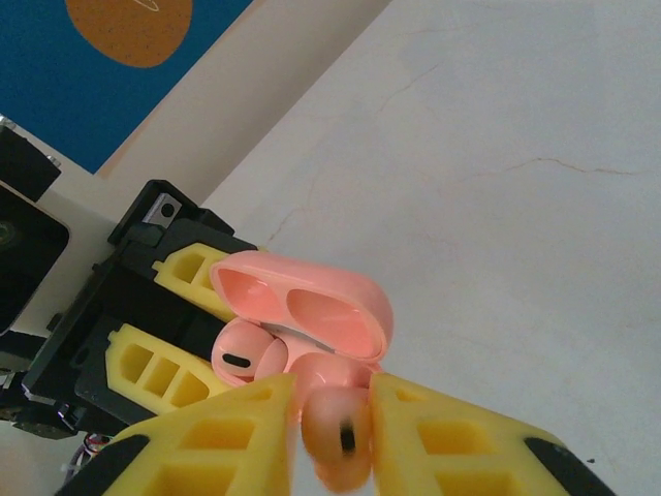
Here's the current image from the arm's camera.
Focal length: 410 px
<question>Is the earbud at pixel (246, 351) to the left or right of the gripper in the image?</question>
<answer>left</answer>
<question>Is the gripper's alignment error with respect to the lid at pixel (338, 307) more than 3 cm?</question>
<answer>nope</answer>
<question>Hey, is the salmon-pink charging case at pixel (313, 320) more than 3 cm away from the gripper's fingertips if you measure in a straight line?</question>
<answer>nope</answer>
